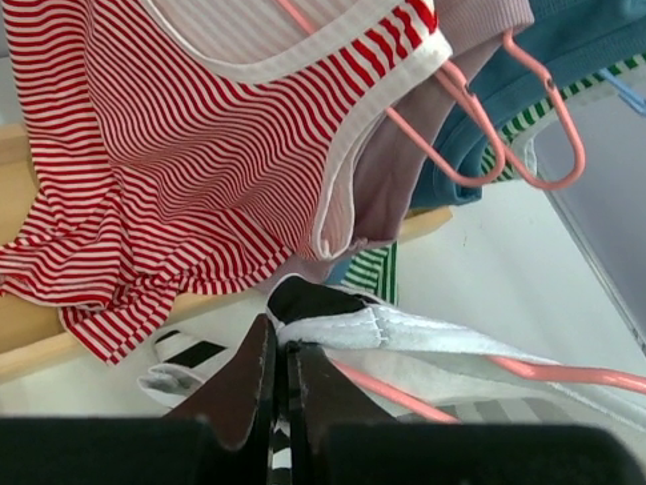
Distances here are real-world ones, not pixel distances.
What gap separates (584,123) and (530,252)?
217 millimetres

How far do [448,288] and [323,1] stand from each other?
18.56 inches

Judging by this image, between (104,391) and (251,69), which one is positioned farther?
(104,391)

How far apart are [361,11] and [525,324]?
55.0 centimetres

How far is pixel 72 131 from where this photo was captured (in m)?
0.49

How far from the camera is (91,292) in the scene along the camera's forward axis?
465 mm

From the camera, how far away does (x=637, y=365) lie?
719mm

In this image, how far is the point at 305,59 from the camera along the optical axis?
0.892 ft

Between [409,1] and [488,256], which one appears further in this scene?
[488,256]

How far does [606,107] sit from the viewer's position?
0.75m

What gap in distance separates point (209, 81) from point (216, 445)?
1.057 feet

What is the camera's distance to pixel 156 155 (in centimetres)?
43.2

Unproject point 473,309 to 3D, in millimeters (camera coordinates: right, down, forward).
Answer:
(188, 85, 661)

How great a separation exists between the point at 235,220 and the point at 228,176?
0.07 meters

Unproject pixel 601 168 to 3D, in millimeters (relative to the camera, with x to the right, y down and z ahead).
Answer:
(406, -108, 782)

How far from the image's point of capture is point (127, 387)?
492 millimetres

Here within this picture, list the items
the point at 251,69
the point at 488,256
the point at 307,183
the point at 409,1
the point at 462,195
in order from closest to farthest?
the point at 409,1, the point at 251,69, the point at 307,183, the point at 462,195, the point at 488,256

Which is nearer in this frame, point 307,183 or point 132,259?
point 307,183

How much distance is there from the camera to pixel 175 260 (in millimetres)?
494

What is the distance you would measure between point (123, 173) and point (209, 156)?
12.5 cm

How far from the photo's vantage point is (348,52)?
0.830 ft

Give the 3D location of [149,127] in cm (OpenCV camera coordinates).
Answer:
(-13.5, -8.9, 39.7)

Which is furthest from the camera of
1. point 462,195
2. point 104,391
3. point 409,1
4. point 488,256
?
point 488,256
